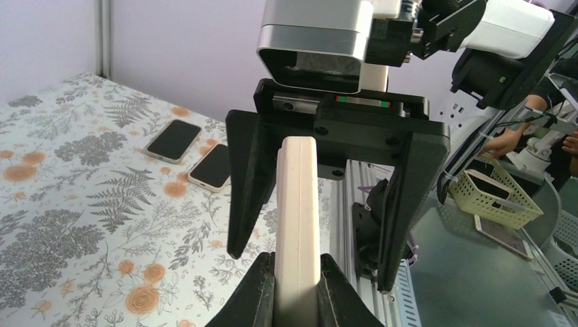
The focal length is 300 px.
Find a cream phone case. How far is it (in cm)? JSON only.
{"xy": [298, 259], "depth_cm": 7.7}
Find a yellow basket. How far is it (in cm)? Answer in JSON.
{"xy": [519, 211], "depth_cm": 81.9}
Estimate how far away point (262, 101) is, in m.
0.18
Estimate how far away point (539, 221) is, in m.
0.90
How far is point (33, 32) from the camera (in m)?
0.59
